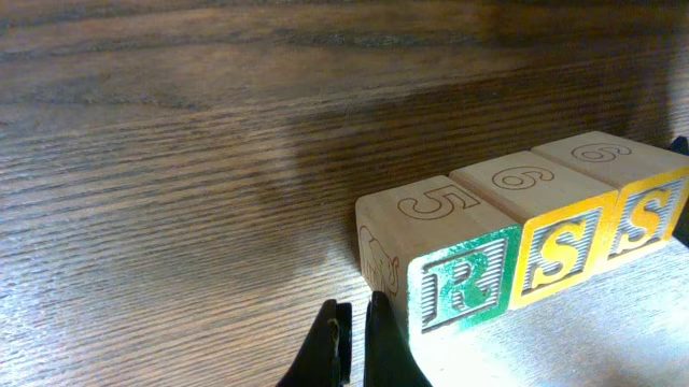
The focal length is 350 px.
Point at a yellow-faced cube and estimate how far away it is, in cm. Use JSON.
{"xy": [635, 167], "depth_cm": 9.7}
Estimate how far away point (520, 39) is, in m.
0.095
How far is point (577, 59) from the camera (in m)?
0.105
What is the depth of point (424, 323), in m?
0.083
